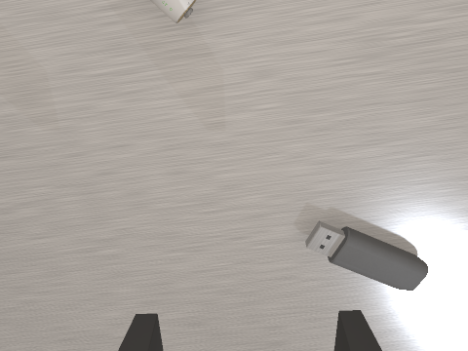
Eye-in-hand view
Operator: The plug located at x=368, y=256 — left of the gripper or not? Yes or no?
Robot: No.
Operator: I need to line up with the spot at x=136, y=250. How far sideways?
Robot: 4.9 centimeters left.
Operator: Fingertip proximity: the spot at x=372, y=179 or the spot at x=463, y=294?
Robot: The spot at x=372, y=179.
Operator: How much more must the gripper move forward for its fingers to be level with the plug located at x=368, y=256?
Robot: 4.6 centimeters.
